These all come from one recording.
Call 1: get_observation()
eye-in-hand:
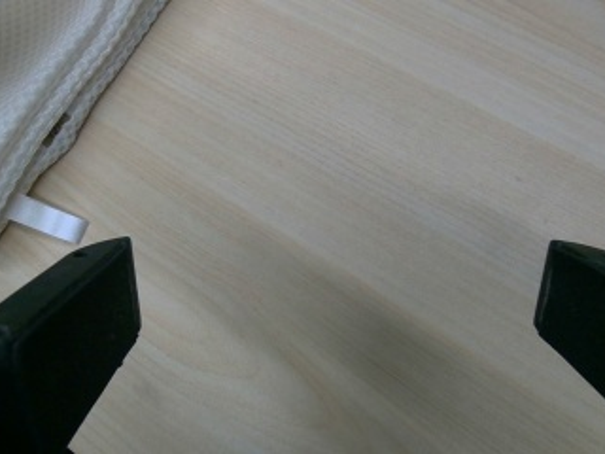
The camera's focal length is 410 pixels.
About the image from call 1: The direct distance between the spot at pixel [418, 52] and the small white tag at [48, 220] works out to 16.5 centimeters.
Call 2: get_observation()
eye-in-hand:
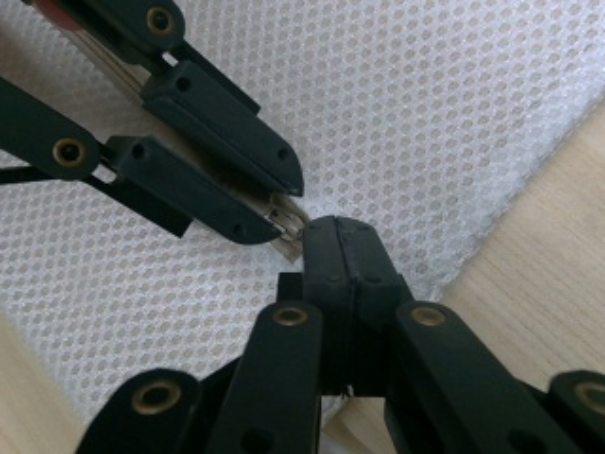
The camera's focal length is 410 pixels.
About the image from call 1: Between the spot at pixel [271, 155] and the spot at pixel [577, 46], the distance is 12.5 centimeters.
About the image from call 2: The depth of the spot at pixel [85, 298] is 12.1 centimeters.
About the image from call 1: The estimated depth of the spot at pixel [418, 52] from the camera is 16.4 centimeters.
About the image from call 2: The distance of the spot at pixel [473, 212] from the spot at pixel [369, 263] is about 5.0 centimeters.
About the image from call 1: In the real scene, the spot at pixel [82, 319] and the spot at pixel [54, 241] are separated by 11.8 centimeters, point to point.
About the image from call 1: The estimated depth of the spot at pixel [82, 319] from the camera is 6.8 centimeters.
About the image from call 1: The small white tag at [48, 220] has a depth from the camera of 16.7 centimeters.
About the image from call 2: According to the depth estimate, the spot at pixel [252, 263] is 11.5 centimeters from the camera.
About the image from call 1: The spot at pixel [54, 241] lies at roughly 16.6 centimeters from the camera.
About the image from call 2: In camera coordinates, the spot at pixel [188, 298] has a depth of 11.7 centimeters.
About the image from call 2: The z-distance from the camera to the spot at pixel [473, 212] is 10.8 centimeters.
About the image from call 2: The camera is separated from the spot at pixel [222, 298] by 11.5 centimeters.
